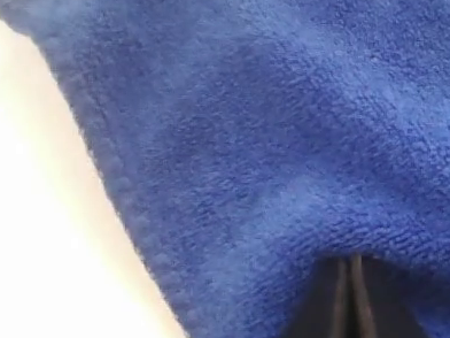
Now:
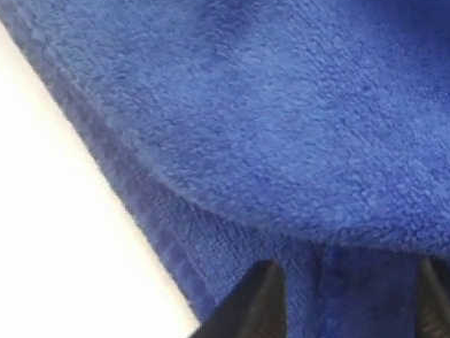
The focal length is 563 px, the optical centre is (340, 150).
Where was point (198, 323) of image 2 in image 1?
on the gripper
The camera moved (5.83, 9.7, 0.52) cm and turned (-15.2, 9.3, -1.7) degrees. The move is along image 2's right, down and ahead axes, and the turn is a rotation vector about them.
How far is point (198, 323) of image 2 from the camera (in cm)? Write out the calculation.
In image 1: it moves with the camera, so can't triangulate
Estimated depth ≈ 8.9 cm
